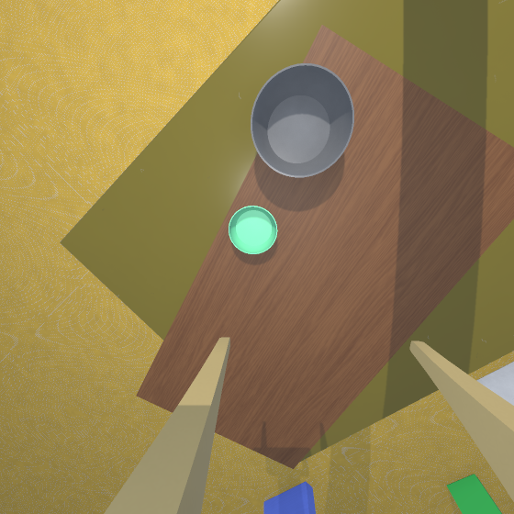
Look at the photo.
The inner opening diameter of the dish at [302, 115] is 0.097 m.
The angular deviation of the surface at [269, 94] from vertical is 21 deg.
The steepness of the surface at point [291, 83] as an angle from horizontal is 65 deg.
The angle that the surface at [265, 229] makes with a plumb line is 90 deg.
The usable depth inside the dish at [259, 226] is 0.014 m.
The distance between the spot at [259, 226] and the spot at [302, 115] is 0.132 m.
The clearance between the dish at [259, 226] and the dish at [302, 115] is 0.045 m.
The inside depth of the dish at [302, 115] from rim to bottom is 0.035 m.
